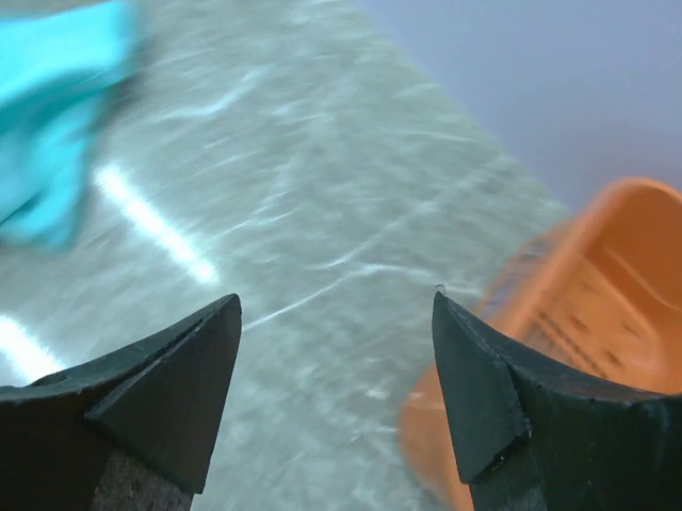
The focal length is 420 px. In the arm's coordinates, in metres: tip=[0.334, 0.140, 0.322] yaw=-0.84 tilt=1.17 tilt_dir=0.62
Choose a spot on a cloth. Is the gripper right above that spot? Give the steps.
Cloth: pixel (62, 61)
Spot straight below the gripper: (273, 350)
Error right in the picture ≈ -0.222 m
Error up in the picture ≈ 0.265 m
Picture right, in the arm's axes = (cos(yaw), sin(yaw)) = (cos(-0.84), sin(-0.84)) = (0.667, -0.745)
Picture up, in the arm's axes = (-sin(yaw), cos(yaw)) = (0.745, 0.667)
Move = error right * picture right + error up * picture up = -0.222 * (0.667, -0.745) + 0.265 * (0.745, 0.667) = (0.049, 0.342) m
Goal = tip + move = (0.334, 0.140) + (0.049, 0.342) = (0.383, 0.482) m
Length of the move = sqrt(0.049^2 + 0.342^2) = 0.345 m
Lined up (within 0.02 m)? 0.345 >= 0.02, so no
